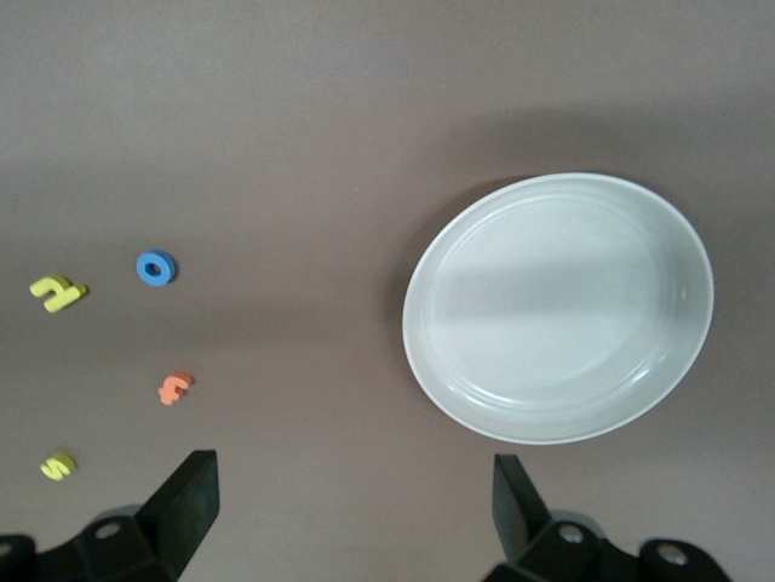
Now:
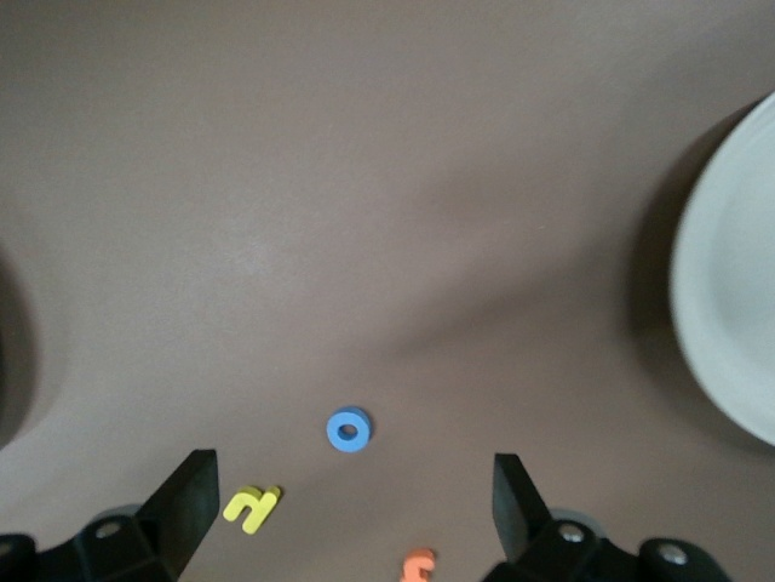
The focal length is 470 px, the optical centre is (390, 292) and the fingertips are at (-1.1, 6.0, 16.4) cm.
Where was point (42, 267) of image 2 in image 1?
out of view
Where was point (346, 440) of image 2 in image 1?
[150, 275]
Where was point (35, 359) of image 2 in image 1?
out of view
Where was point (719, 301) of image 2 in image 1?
[439, 308]
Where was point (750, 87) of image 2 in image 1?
[527, 165]
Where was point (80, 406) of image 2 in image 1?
out of view
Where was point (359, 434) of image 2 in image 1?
[162, 276]
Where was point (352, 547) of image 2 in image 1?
[131, 353]
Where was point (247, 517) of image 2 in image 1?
[51, 298]
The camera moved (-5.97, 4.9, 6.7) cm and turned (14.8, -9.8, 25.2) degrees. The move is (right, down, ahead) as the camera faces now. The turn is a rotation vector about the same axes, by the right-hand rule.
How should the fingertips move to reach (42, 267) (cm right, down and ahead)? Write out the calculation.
In image 1: out of view, so can't triangulate
Depth by eye ≈ 27.4 cm
Right of the camera ≈ -20.5 cm
Down from the camera ≈ -1.5 cm
Offset = (right, down, depth) − fingertips = (-20.5, -1.5, 27.4) − (-1.1, 6.0, 16.4) = (-19.4, -7.5, 11.0) cm
Between the fingers? no
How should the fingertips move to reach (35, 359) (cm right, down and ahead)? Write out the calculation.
In image 1: out of view, so can't triangulate
Depth by eye ≈ 28.6 cm
Right of the camera ≈ -21.9 cm
Down from the camera ≈ 4.1 cm
Offset = (right, down, depth) − fingertips = (-21.9, 4.1, 28.6) − (-1.1, 6.0, 16.4) = (-20.8, -1.9, 12.2) cm
Between the fingers? no
